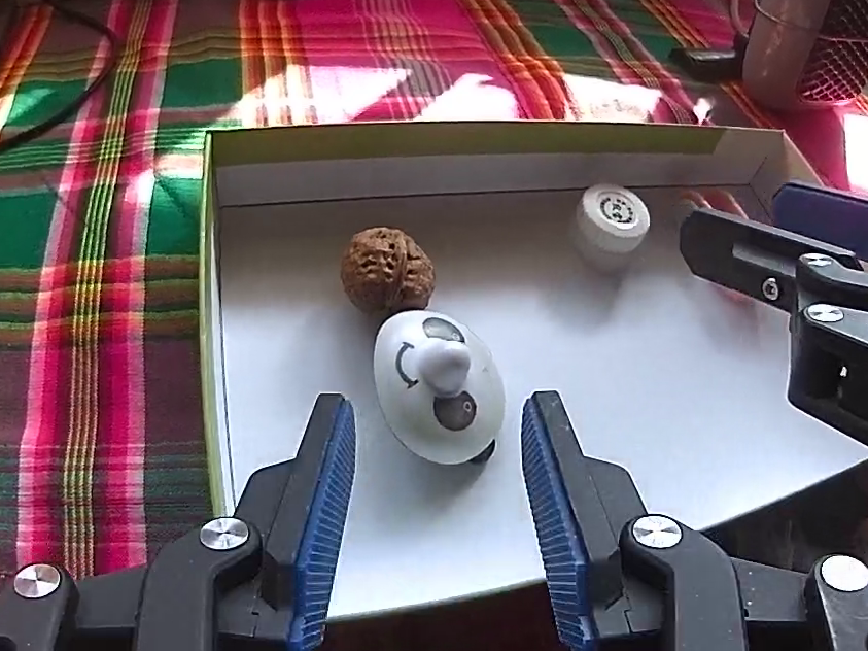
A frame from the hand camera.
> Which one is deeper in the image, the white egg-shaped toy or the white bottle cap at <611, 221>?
the white bottle cap
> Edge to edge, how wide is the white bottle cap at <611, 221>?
2.6 centimeters
